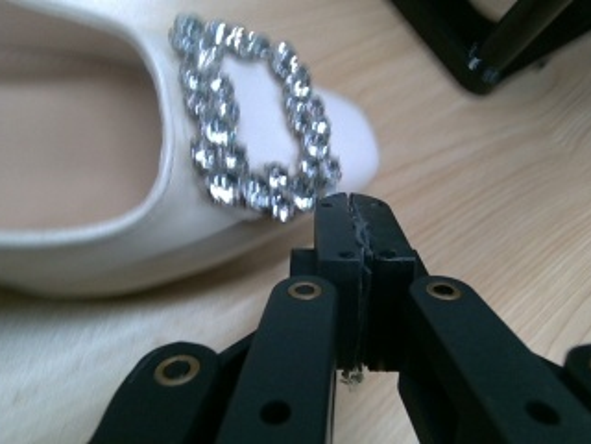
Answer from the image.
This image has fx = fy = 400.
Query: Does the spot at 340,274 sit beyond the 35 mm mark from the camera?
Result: Yes
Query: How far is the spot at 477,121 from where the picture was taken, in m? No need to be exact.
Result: 0.19 m
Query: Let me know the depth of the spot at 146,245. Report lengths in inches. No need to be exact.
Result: 3 in
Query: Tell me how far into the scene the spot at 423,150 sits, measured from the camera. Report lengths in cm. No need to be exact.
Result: 17 cm
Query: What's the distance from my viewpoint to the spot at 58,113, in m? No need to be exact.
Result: 0.13 m
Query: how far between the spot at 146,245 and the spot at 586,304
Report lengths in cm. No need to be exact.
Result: 18 cm
